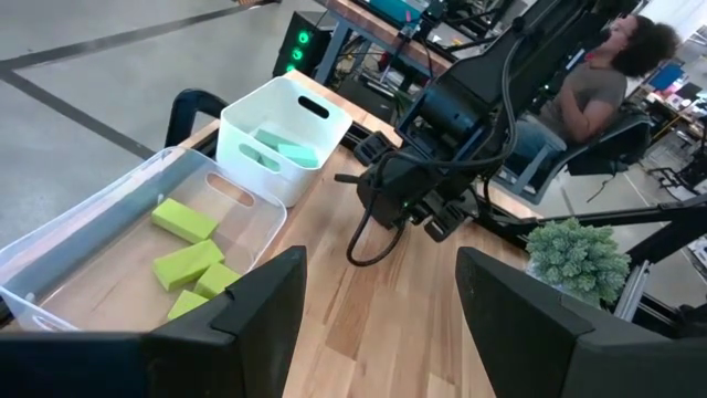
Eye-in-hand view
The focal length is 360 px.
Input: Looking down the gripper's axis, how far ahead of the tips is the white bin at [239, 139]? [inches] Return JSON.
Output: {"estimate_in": 13.0}
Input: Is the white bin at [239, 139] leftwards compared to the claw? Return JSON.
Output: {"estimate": true}
